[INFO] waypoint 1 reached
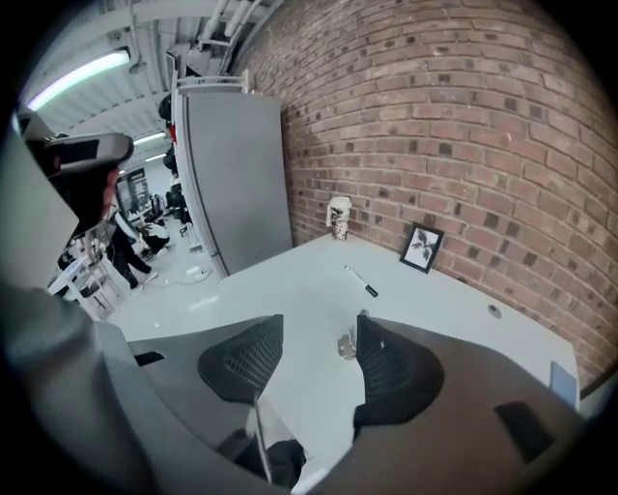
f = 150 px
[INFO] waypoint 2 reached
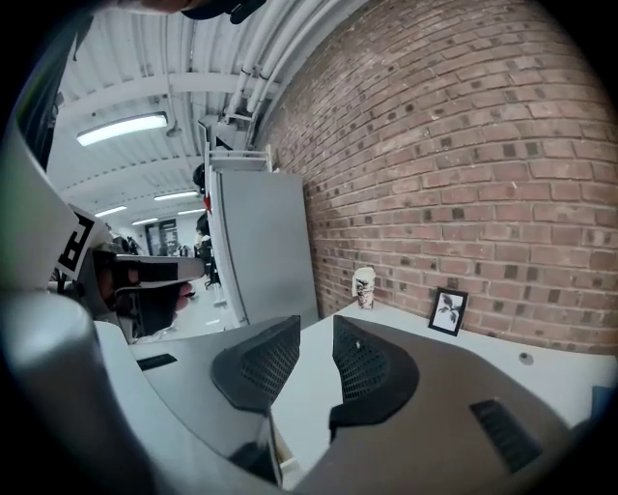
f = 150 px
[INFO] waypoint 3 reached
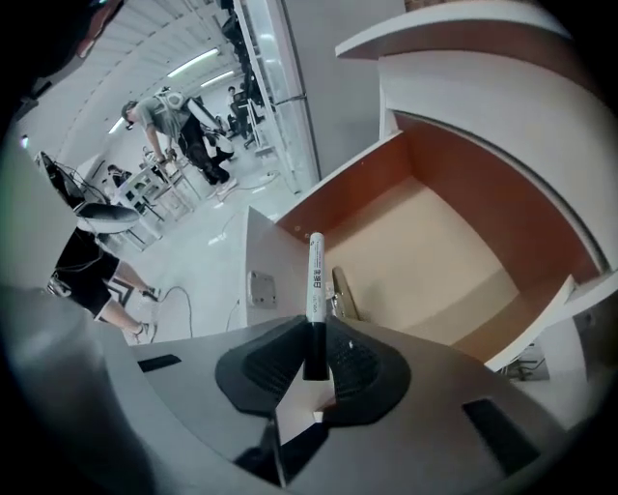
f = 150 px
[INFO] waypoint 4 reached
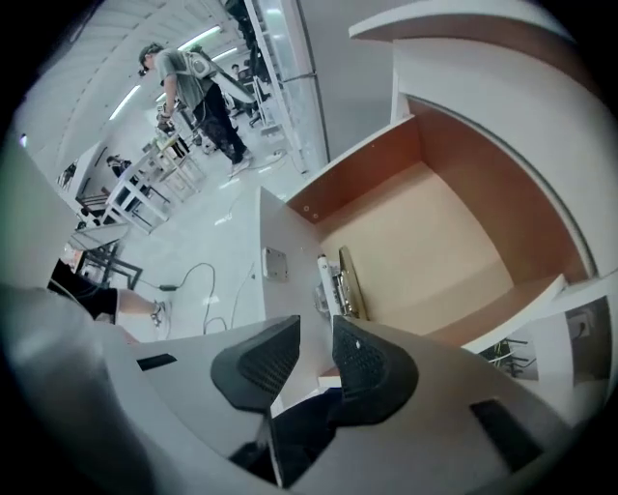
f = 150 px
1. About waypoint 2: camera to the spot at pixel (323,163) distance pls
Around 78.5 centimetres
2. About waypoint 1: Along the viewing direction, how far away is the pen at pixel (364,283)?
Around 39.8 centimetres
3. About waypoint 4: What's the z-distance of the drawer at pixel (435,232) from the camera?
Around 18.8 centimetres
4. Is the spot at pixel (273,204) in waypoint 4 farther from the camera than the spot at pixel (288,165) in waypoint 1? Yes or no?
No
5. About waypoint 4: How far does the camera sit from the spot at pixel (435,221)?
Around 19.1 centimetres
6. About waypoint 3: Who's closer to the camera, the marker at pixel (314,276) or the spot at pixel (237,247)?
The marker at pixel (314,276)
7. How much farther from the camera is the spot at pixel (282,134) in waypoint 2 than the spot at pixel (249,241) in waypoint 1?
31.4 centimetres
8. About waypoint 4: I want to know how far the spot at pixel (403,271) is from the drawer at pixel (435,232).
Around 7.9 centimetres
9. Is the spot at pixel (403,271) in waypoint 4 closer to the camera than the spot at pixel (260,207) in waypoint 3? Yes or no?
Yes
